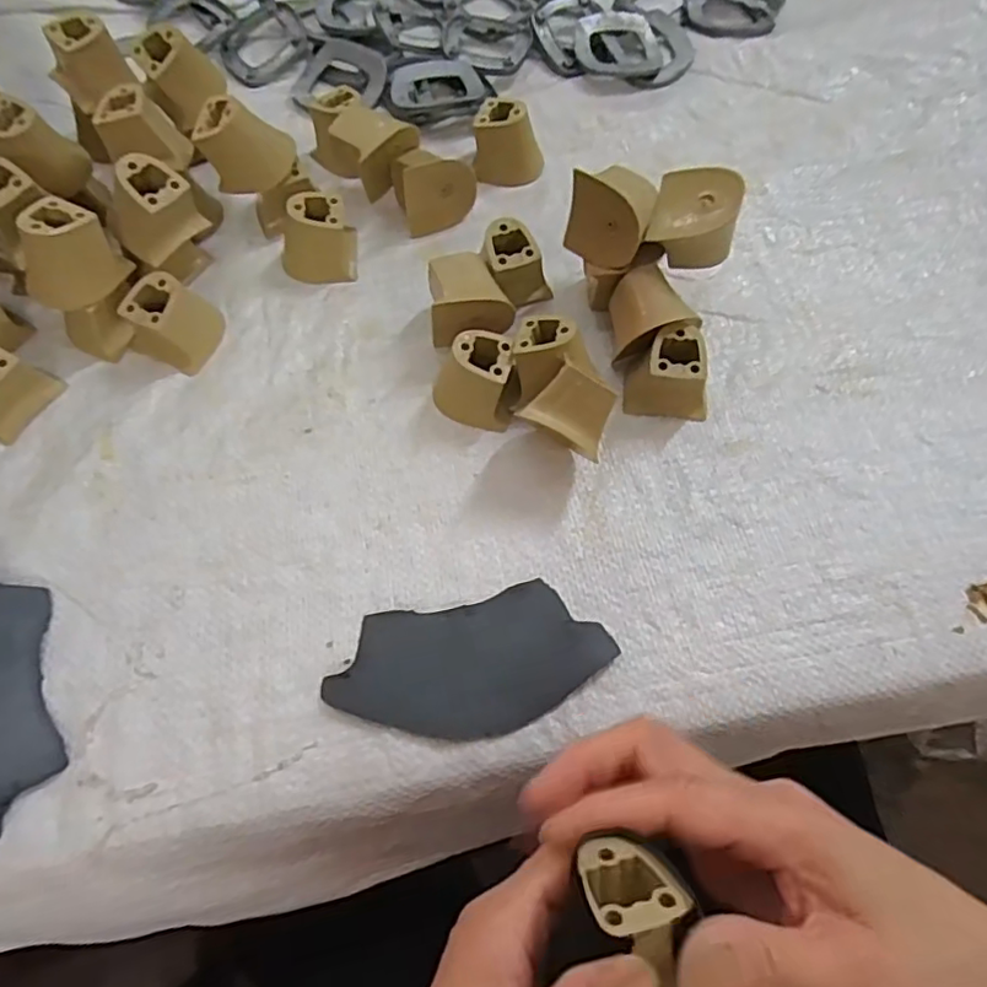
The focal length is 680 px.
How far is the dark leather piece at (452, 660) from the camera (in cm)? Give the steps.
Opposite edges: (322, 700), (612, 638)
Actual span ≈ 13.4 cm
Span in the image = sqrt((612 - 322)^2 + (700 - 638)^2) = 297 px
Depth = focal length * actual span / span in the image = 680 * 13.4 / 297 = 30.7 cm
